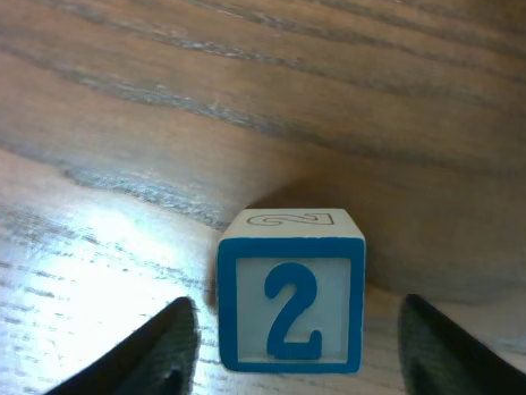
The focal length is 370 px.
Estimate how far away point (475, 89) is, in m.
0.098
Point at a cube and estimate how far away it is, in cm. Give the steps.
Pixel: (290, 253)
Edges: (217, 291), (363, 291)
Apparent size = 363 - 217 = 146 px
Actual size ≈ 2.9 cm
Depth = focal length × actual size / apparent size = 370 × 2.9 / 146 = 7.3 cm
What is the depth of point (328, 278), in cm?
7.3
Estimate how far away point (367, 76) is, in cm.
9.8
